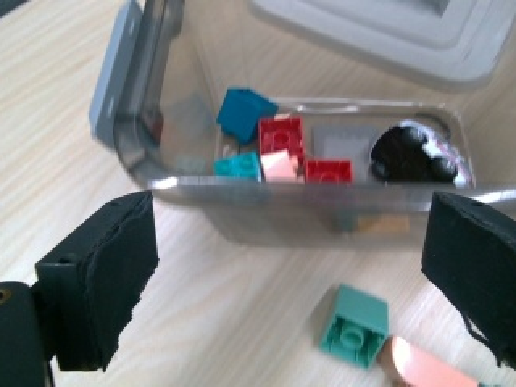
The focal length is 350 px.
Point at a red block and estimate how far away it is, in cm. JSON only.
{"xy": [324, 171], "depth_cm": 24.9}
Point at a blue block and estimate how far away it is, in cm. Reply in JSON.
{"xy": [247, 107], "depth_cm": 25.6}
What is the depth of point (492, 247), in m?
0.072
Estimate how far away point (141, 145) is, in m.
0.134
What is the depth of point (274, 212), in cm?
12.6
